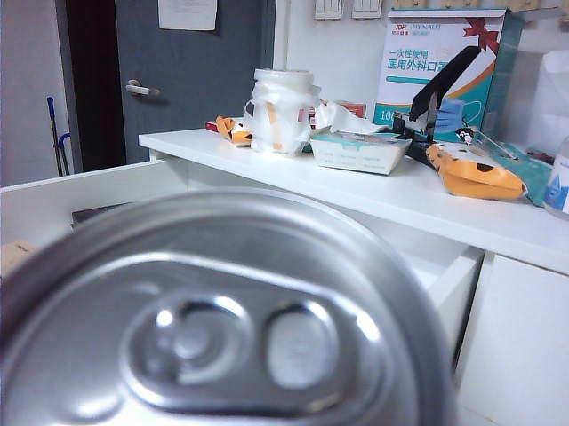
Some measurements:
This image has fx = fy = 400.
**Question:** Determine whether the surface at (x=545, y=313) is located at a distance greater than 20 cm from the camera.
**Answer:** Yes

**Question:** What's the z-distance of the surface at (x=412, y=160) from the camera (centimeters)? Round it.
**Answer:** 69 cm

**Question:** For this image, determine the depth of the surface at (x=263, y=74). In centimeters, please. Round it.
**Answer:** 60 cm

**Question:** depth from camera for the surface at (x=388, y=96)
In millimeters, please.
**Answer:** 922 mm

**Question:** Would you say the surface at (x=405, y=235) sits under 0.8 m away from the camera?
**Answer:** Yes

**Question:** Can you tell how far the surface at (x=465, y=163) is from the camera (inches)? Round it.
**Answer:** 19 in

